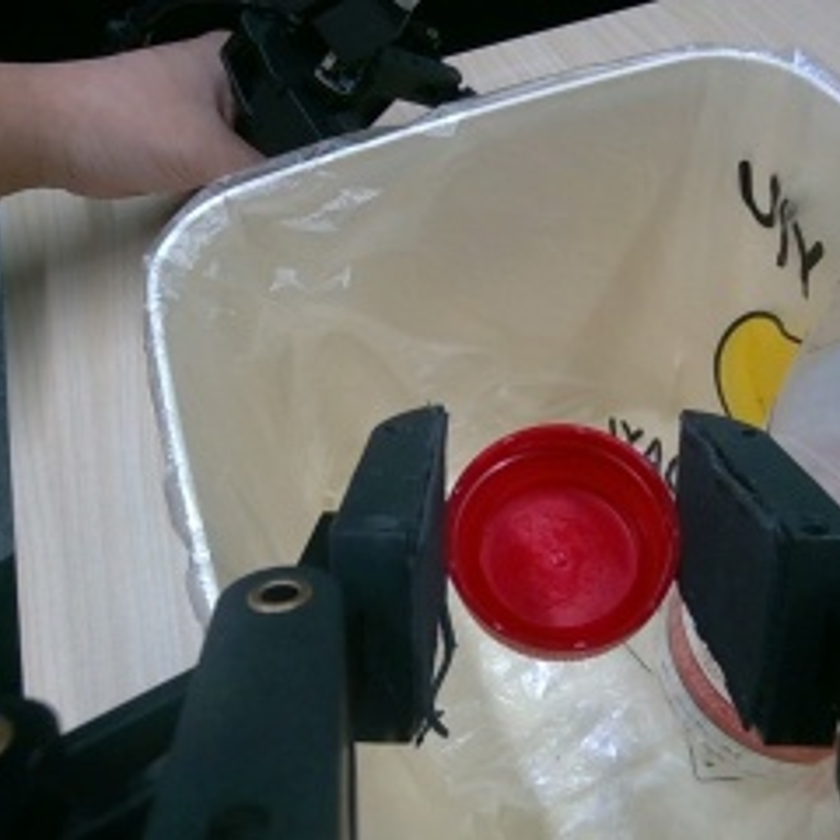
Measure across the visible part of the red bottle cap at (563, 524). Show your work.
Real size: about 3.0 cm
Endpoints: (563, 425), (563, 659)
Size in pixels = 659 - 425 = 234 px
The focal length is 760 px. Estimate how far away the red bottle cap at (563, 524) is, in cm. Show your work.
Depth = focal length * real size / size in pixels = 760 * 3.0 / 234 = 9.7 cm
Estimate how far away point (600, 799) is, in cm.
21.5
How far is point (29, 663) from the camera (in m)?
0.252
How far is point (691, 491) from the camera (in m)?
0.095
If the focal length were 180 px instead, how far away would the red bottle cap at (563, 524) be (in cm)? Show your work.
Depth = focal length * real size / size in pixels = 180 * 3.0 / 234 = 2.3 cm
